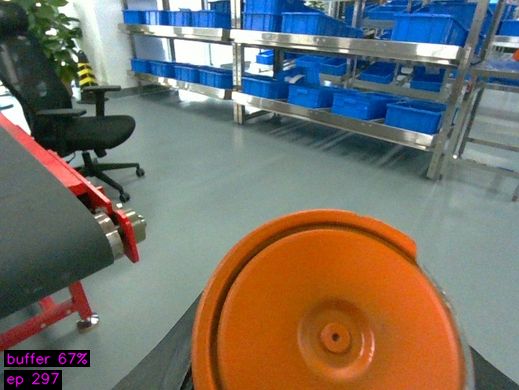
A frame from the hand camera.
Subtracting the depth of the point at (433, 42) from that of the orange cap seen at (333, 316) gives -1.924 m.
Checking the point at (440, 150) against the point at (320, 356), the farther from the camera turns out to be the point at (440, 150).
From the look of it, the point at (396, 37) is 2.127 m from the camera.
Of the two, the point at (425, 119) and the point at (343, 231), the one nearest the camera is the point at (343, 231).
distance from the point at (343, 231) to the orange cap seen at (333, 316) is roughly 0.020 m
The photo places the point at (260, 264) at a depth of 0.072 m.
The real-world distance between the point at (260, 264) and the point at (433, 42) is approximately 2.407 m.
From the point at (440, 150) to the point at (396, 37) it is 0.843 m.
